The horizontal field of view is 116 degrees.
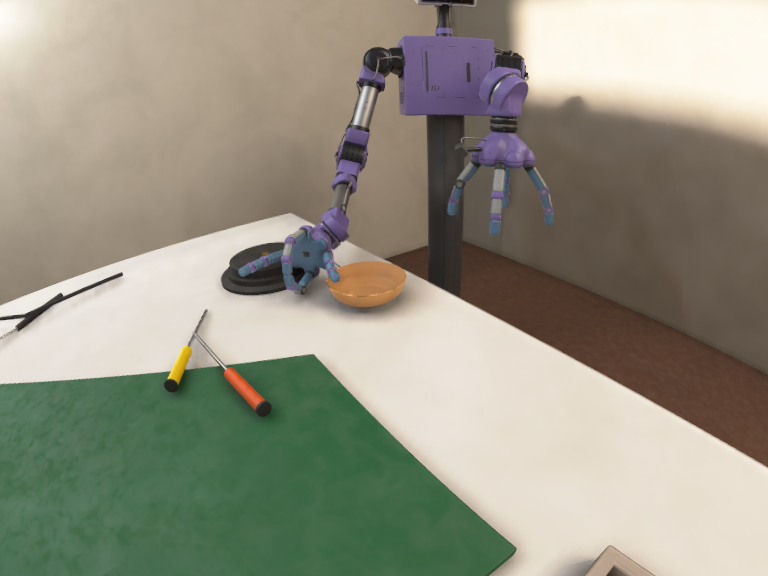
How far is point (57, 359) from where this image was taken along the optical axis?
672mm

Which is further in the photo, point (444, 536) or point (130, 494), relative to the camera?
point (130, 494)

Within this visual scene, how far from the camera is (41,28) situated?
1.04m

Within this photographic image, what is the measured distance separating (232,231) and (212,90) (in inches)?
39.21

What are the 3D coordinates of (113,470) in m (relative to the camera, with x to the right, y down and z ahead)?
(-0.393, 0.265, 0.410)

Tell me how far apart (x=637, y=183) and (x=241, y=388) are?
2243 millimetres

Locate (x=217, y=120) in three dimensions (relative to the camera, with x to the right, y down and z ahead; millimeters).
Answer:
(-937, -942, 1856)

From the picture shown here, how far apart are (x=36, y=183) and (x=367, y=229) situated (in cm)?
220.3

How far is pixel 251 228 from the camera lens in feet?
4.75

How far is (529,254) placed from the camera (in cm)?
266.9

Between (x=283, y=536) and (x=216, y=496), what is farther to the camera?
(x=216, y=496)

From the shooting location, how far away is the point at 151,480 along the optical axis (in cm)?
40.6

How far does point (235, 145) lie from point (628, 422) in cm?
219.7

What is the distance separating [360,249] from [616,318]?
1731mm

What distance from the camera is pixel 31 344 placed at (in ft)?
2.37

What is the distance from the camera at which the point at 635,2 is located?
53.22 inches

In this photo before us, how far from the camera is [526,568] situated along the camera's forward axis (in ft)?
1.04

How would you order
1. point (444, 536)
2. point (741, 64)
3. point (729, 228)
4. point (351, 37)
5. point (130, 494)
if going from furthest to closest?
1. point (351, 37)
2. point (729, 228)
3. point (741, 64)
4. point (130, 494)
5. point (444, 536)

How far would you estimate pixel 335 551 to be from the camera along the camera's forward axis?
33.9 centimetres

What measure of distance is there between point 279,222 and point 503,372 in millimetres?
1150

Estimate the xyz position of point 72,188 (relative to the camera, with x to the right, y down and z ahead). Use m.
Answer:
(-1.653, -0.528, 1.493)

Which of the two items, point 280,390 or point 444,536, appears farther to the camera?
point 280,390

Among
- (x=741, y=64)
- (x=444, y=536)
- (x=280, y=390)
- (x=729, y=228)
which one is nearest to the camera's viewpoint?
(x=444, y=536)
